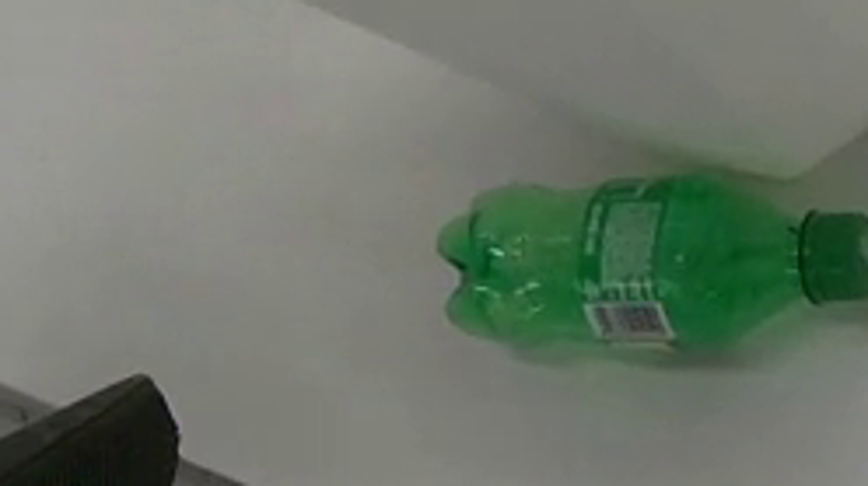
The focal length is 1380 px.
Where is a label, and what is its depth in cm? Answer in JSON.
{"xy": [624, 312], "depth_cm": 47.1}
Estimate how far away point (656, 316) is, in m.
0.467
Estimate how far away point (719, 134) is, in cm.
44.5
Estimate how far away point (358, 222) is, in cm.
60.8
